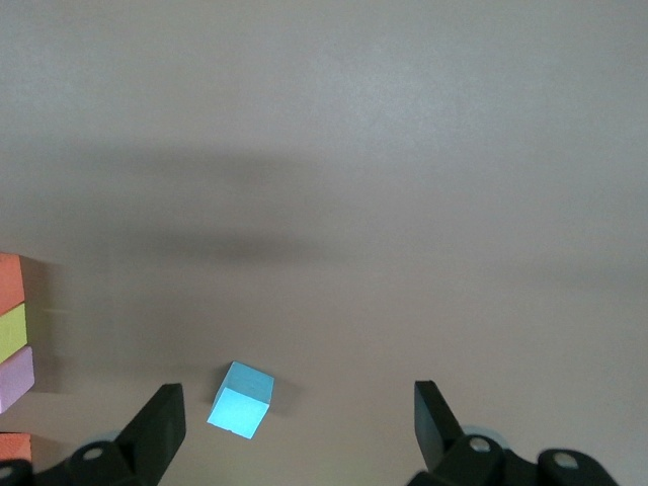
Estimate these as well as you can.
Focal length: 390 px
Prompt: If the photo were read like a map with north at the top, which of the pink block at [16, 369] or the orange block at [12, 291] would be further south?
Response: The pink block

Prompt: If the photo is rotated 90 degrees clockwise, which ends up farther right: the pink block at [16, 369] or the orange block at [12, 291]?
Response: The orange block

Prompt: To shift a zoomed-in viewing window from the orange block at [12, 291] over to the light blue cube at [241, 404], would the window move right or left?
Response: Right

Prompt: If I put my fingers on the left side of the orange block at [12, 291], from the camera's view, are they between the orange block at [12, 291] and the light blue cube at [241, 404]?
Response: No

